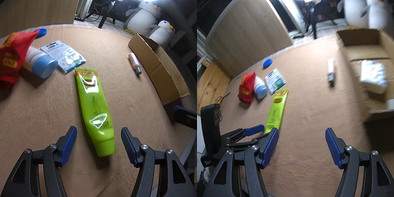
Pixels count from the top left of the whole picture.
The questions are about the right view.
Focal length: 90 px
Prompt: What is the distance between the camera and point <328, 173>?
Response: Point <328, 173> sits about 4.9 inches away.

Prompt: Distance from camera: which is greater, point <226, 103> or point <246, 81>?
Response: That would be point <226, 103>.

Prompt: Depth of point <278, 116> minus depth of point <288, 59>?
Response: -4.7 inches, approximately.

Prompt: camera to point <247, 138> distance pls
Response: 10.2 inches.

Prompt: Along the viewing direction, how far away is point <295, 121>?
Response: Around 8.2 inches.

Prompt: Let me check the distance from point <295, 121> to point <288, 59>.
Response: Best guess: 9.8 inches.

